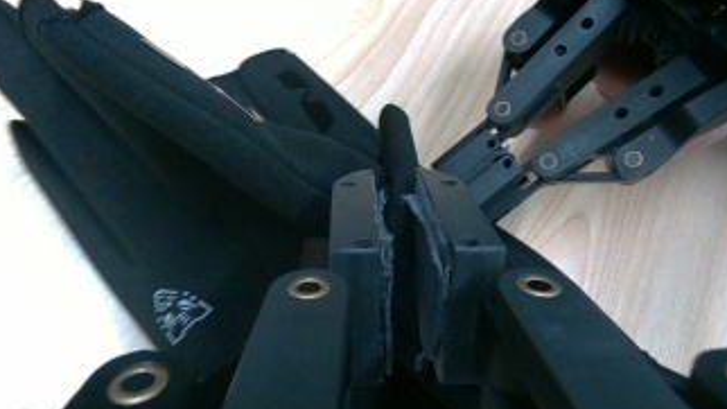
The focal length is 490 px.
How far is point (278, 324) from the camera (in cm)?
6.8
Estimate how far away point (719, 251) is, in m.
0.211
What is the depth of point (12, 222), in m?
0.153
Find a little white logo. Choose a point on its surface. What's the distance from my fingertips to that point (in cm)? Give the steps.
Where the fingertips would meet: at (403, 228), depth ≈ 11.2 cm
Little white logo: at (181, 308), depth ≈ 14.3 cm
Ahead = object depth − fingertip depth = 14.3 − 11.2 = 3.1 cm
Right of the fingertips ≈ -6.2 cm
Down from the fingertips ≈ 2.4 cm
Straight-line distance = √(ahead² + right² + down²) = √(3.1² + (-6.2)² + 2.4²) = 7.3 cm
